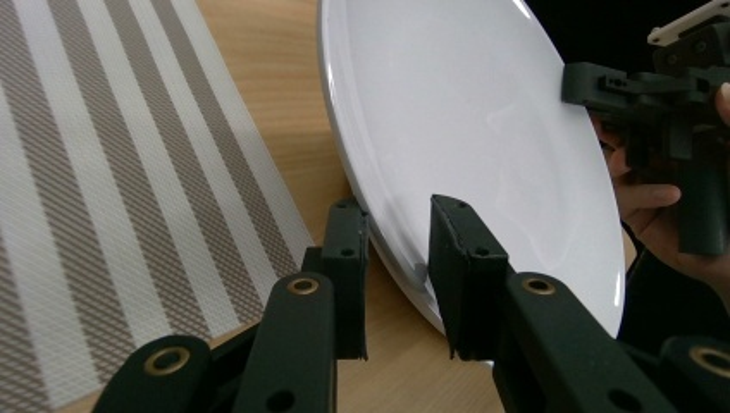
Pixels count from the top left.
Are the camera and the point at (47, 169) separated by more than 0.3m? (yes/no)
No
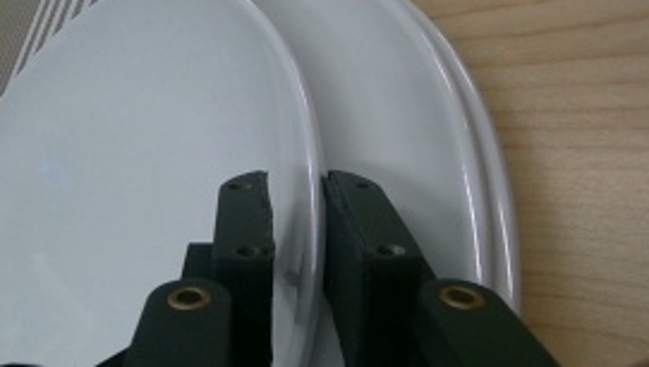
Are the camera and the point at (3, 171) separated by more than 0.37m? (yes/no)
No
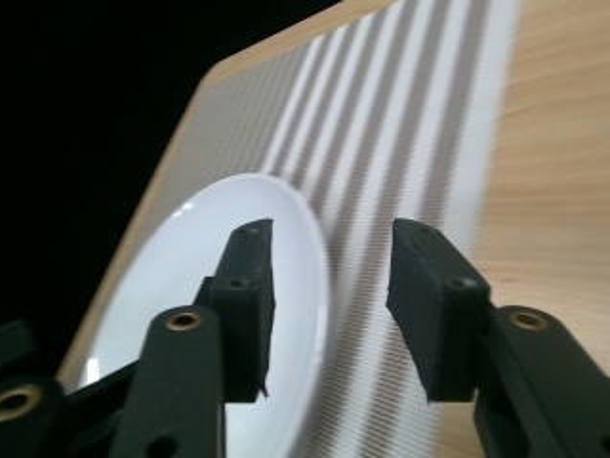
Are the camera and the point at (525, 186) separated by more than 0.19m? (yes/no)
No
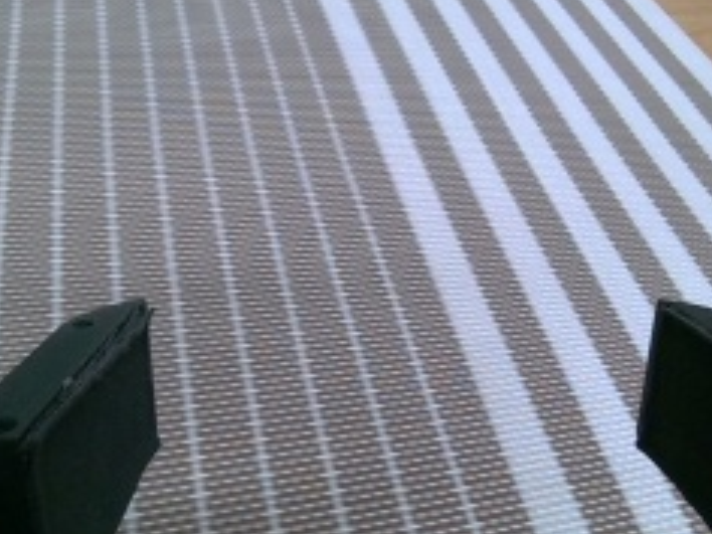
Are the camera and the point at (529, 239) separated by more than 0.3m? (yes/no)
No
